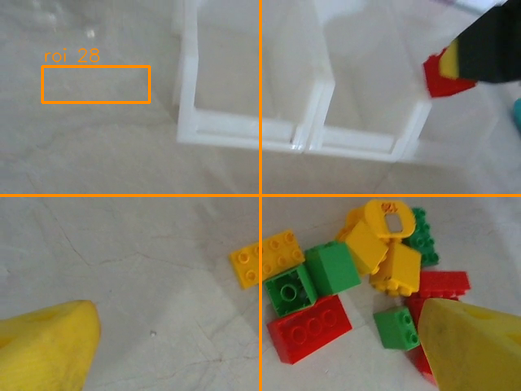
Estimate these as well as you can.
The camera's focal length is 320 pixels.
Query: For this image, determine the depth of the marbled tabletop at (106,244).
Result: ~0.240 meters.
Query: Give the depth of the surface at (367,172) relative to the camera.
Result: ~0.370 meters.
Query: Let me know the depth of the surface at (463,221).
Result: ~0.402 meters.
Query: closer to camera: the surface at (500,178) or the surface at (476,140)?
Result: The surface at (476,140).
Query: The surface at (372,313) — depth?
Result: ~0.303 meters.
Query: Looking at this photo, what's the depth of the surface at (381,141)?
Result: ~0.334 meters.
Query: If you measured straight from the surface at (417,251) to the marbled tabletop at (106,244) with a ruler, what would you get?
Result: ~0.292 meters.
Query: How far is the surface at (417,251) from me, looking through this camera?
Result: ~0.326 meters.
